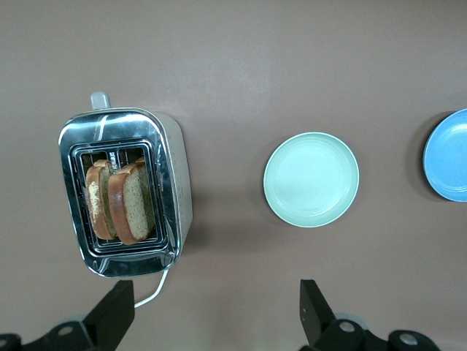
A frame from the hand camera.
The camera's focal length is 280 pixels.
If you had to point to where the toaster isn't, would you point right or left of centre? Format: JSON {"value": "right"}
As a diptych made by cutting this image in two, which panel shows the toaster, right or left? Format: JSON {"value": "left"}
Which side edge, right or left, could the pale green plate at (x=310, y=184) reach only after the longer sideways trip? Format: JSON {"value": "left"}
